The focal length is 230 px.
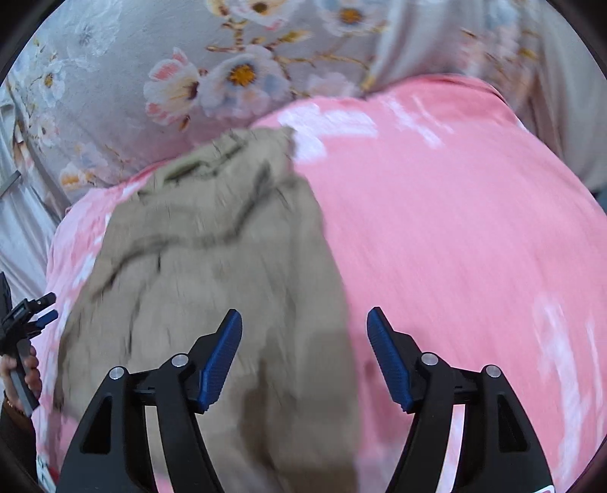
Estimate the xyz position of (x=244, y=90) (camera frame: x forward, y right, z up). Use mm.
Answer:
(479, -155, 418)

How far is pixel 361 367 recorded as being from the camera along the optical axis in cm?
15.1

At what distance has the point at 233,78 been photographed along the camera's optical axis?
43.8cm

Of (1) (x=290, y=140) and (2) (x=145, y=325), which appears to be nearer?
(2) (x=145, y=325)

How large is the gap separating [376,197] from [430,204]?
0.066m

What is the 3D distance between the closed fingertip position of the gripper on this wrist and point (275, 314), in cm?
3.7

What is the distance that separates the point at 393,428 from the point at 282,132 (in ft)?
1.445

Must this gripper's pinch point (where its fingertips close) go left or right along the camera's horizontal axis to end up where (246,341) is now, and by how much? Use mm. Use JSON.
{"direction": "left", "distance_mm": 42}

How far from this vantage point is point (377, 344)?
0.098 meters

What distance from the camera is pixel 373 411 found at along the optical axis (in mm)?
126

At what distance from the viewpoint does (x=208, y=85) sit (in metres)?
0.430

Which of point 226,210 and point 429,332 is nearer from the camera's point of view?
point 429,332

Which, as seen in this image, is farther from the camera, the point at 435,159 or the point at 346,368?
the point at 435,159

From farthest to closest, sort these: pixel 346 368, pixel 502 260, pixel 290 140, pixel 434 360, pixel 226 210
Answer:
pixel 290 140 > pixel 226 210 > pixel 502 260 > pixel 346 368 > pixel 434 360

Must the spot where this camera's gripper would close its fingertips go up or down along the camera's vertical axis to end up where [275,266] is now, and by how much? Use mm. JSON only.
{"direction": "up", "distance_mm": 27}

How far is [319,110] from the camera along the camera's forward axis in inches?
19.72

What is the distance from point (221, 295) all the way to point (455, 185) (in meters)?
0.295

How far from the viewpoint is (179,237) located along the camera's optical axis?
0.278 meters

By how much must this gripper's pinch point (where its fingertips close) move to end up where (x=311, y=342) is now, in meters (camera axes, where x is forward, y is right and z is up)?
(0.013, 0.003, -0.020)

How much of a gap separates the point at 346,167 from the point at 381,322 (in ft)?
0.911

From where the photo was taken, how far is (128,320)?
194 millimetres

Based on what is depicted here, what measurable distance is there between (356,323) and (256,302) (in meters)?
0.081

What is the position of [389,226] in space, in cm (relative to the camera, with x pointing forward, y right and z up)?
(23.3, 8.8, 2.8)

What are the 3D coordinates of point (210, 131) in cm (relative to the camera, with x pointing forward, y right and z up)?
(56.1, -26.9, 34.8)

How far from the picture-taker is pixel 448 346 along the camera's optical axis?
14.0 cm

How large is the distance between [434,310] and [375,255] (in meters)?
0.078

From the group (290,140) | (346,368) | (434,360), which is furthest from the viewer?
(290,140)
